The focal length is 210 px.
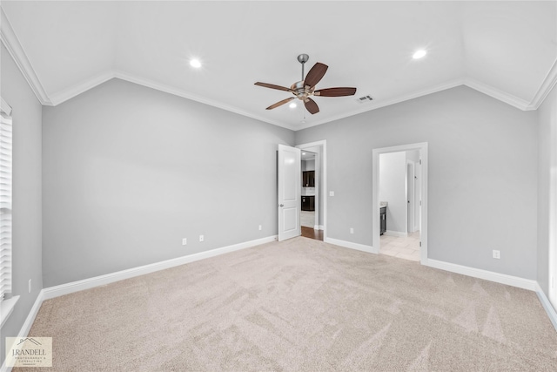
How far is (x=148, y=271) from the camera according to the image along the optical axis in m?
3.07

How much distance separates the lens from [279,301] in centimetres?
232

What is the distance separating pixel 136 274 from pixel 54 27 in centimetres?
285

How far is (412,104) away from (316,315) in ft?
11.8

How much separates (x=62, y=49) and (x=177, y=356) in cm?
282

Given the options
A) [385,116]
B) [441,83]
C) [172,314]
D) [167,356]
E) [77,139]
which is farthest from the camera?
[385,116]

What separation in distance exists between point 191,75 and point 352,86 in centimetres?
242

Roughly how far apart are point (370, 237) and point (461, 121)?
7.76 ft

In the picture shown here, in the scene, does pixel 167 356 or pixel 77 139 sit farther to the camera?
pixel 77 139

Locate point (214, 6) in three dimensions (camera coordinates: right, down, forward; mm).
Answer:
(-554, -1552, 1809)

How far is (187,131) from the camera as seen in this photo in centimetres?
352

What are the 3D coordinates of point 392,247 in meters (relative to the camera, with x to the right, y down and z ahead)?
(2.39, 1.29, 4.36)

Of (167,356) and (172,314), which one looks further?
(172,314)

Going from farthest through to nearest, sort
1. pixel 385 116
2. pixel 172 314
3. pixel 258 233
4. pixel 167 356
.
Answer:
1. pixel 258 233
2. pixel 385 116
3. pixel 172 314
4. pixel 167 356

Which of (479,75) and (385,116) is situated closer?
(479,75)

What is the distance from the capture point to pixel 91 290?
101 inches

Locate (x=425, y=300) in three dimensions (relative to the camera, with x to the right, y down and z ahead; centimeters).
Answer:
(165, 129, 236)

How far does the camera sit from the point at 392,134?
12.4 ft

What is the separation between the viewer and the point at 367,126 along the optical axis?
13.5 ft

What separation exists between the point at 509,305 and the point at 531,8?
2.74 m

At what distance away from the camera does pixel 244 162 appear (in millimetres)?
4344

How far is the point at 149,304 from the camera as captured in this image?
2.29 m

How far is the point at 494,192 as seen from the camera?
2840mm
